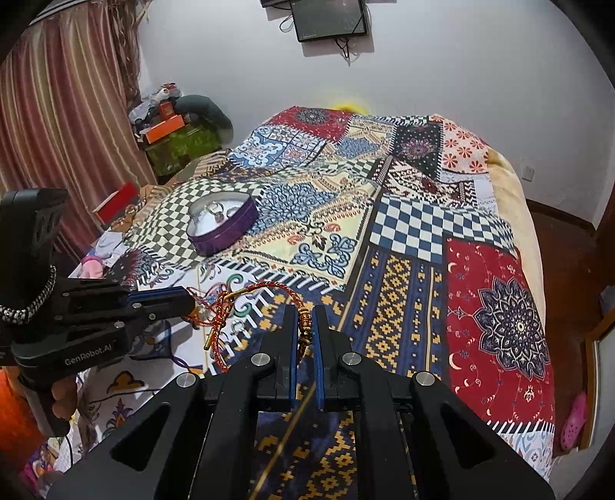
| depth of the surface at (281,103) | 134.1 cm. |
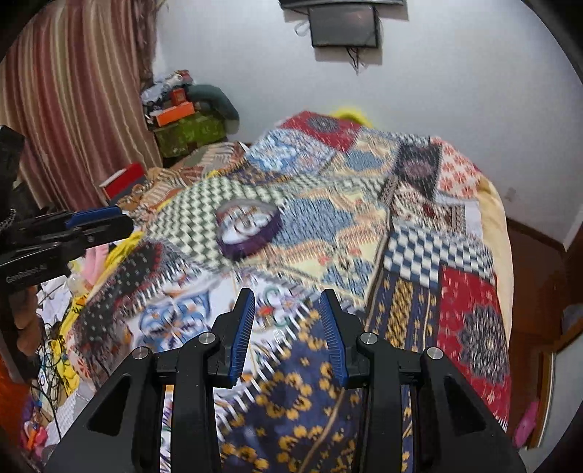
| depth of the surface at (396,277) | 24.9 cm. |
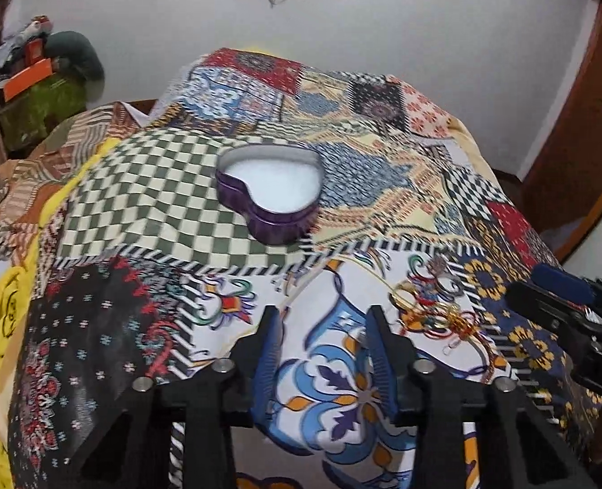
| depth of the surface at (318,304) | 15.5 cm. |
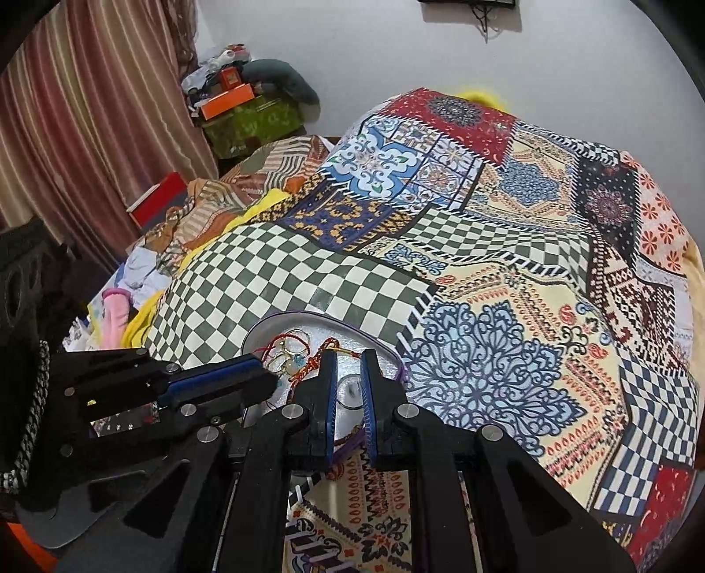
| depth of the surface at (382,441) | 7.0 cm. |
